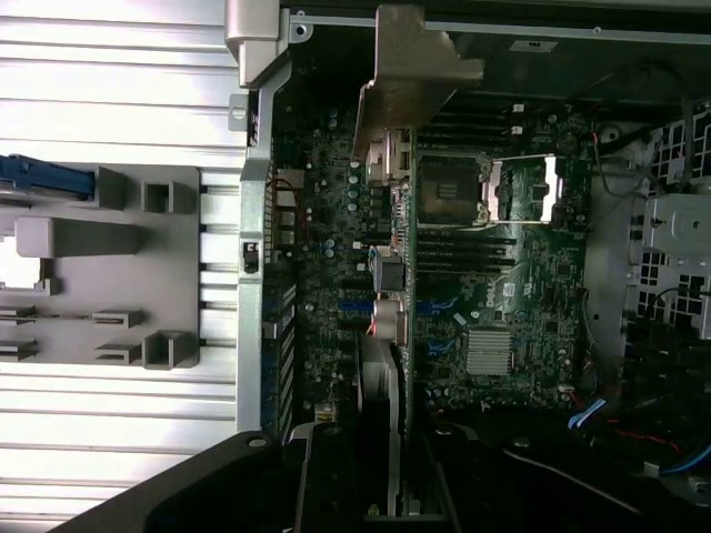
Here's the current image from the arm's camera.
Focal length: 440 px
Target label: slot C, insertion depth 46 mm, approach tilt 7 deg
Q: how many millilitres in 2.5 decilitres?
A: 250 ml
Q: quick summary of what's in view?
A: A black gripper holds a circuit card with a metal bracket on edge over the green motherboard of an opened computer case, with a grey slotted fixture on the ribbed surface to the left.
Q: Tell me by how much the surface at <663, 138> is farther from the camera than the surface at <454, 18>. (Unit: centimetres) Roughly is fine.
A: Depth difference is 14 cm.
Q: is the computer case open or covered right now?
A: It's open, with the motherboard exposed.
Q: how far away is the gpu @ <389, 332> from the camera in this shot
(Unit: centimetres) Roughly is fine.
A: Somewhere near 14 cm.
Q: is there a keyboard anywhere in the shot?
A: No, no keyboard.
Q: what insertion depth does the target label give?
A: 46 mm
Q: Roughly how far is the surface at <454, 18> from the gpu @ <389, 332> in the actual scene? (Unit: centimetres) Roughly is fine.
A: approx 23 cm
